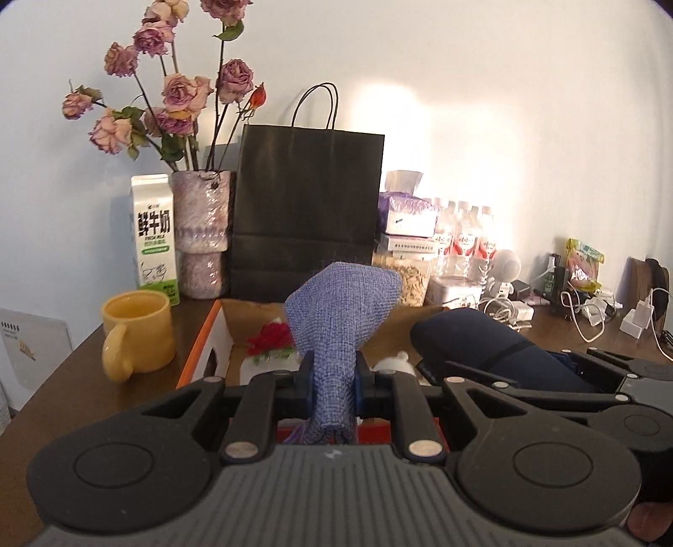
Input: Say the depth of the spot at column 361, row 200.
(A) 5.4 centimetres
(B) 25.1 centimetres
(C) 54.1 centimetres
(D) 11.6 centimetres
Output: (C)
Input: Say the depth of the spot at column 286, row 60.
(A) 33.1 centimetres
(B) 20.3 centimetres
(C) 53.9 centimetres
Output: (C)
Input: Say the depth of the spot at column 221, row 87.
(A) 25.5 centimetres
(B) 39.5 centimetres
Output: (B)
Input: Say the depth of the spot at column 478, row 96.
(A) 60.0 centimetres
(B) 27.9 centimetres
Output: (A)
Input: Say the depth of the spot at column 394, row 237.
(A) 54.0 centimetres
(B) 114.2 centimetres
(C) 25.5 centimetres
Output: (A)
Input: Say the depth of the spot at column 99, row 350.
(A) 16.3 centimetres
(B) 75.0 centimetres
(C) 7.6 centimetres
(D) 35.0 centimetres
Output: (D)
